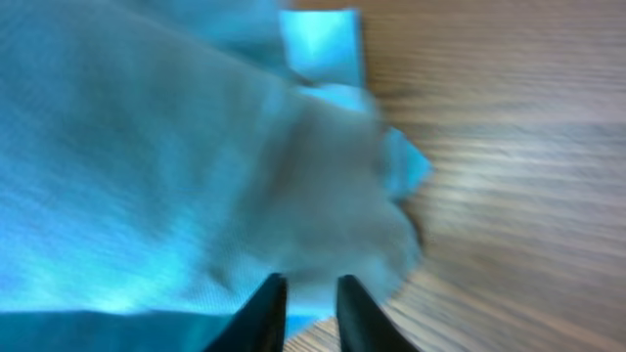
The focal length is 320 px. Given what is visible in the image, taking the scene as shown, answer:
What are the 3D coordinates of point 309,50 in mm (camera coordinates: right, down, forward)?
(0, -105, 269)

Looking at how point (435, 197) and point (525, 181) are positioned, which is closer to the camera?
point (525, 181)

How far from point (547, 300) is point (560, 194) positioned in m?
0.062

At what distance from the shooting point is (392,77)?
0.239m

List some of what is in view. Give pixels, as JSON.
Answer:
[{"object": "blue cloth", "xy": [197, 166]}]

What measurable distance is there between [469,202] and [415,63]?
107mm

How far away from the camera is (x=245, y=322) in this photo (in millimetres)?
64

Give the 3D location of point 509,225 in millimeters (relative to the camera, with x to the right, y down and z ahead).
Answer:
(122, 31, 193)

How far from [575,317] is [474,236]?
6.3 cm

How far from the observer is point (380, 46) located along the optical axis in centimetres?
24.6

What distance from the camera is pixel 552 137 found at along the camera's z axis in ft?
0.612

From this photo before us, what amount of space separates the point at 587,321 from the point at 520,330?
0.032m

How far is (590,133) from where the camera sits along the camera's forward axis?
0.585 feet

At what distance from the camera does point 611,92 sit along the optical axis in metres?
0.176

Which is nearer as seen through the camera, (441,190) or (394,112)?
(441,190)

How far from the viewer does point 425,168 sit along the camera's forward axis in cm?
22.0

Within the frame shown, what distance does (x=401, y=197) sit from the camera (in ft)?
0.736
